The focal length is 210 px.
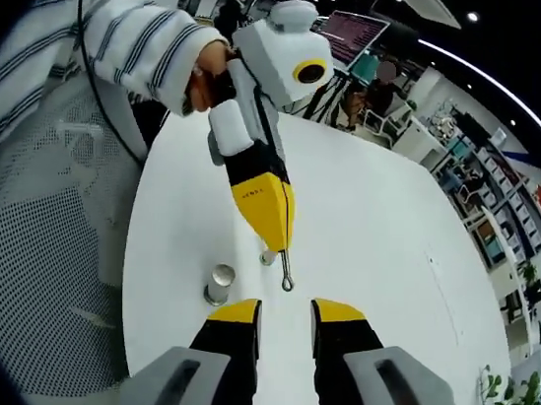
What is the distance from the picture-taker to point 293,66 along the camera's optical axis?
130 millimetres

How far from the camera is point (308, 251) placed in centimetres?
28.2

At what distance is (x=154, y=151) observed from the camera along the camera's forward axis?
0.302m

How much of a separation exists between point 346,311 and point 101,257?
0.845 feet

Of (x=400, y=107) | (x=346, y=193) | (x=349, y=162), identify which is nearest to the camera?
(x=346, y=193)

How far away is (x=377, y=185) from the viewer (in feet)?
1.606

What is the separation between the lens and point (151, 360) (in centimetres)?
13.1

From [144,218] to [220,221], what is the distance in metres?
0.100

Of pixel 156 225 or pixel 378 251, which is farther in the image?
pixel 378 251

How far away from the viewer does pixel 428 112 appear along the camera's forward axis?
392.8 cm

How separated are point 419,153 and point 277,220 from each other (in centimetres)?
370.5

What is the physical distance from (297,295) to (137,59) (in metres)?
0.303

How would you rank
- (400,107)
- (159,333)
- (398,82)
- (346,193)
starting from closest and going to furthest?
(159,333) → (346,193) → (400,107) → (398,82)

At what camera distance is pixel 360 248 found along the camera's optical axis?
32.0cm

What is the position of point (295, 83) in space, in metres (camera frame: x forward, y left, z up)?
(0.149, -0.019, 0.097)

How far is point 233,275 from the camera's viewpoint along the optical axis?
0.523 ft

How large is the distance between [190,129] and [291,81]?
28.5 cm

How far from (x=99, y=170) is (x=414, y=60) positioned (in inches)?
262.70

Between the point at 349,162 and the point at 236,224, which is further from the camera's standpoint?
the point at 349,162

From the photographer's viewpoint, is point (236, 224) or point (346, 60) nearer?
point (236, 224)

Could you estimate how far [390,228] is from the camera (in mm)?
392

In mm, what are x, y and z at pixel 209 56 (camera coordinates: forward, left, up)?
(128, 48, 113)

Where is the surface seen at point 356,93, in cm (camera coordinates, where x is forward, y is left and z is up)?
(198.0, -95.1, 123.9)
